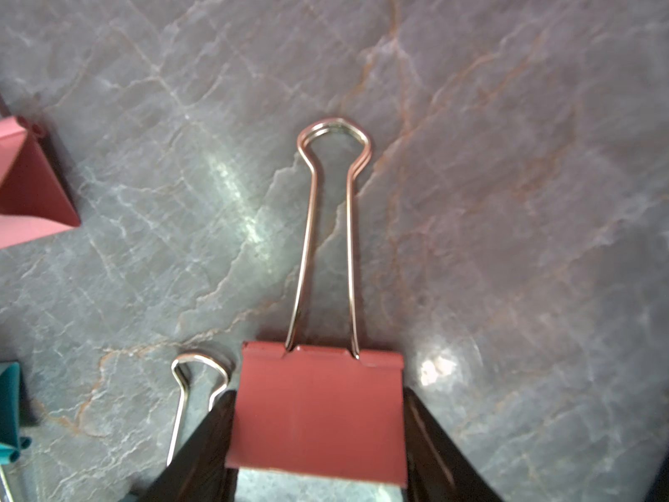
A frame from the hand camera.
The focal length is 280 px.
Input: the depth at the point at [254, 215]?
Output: That's 0.089 metres.
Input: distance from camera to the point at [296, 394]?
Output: Somewhere near 0.085 metres.
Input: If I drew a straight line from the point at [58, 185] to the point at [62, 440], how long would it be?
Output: 0.097 metres or so.
